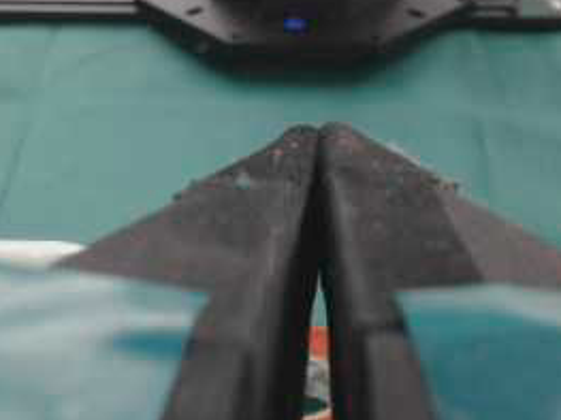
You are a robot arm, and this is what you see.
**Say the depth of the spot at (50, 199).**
68.5 centimetres

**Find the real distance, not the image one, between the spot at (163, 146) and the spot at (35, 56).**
12.6 centimetres

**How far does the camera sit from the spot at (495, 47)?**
82.1 centimetres

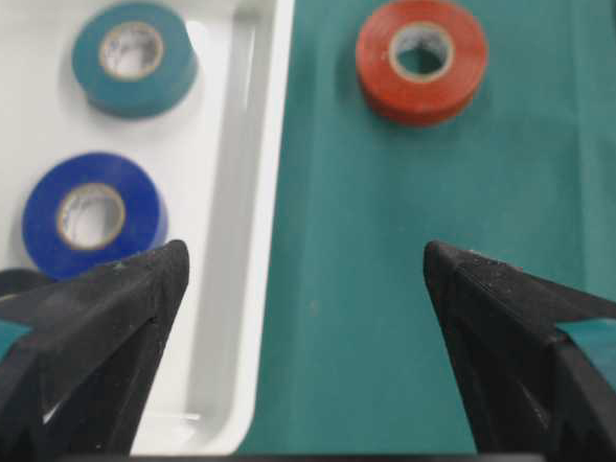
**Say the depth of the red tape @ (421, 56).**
39.3 centimetres

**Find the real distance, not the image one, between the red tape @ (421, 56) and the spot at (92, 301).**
32.1 centimetres

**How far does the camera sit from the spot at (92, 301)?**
11.2 centimetres

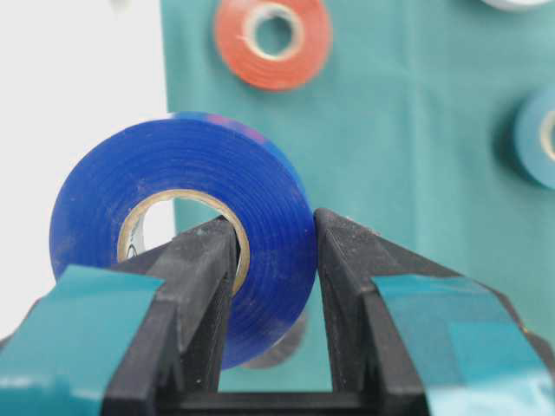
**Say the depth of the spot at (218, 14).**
37.0 centimetres

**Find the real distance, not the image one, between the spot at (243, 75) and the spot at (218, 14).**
4.5 centimetres

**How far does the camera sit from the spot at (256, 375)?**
39.7 centimetres

